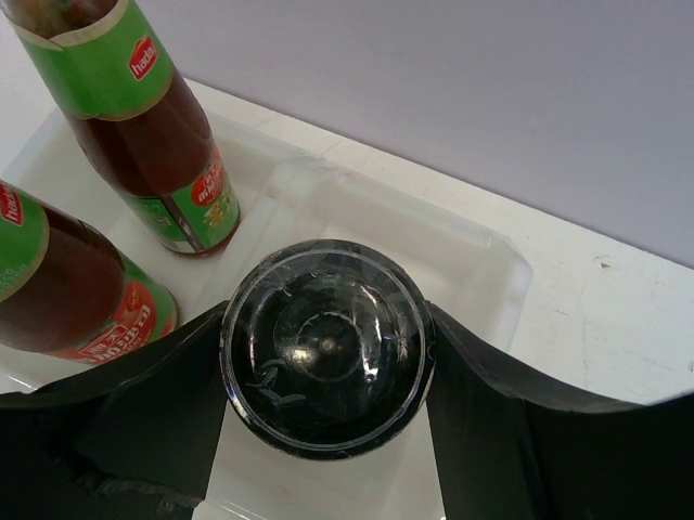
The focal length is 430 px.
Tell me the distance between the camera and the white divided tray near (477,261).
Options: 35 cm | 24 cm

24 cm

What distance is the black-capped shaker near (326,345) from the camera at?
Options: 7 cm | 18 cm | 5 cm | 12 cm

12 cm

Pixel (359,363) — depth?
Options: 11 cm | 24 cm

11 cm

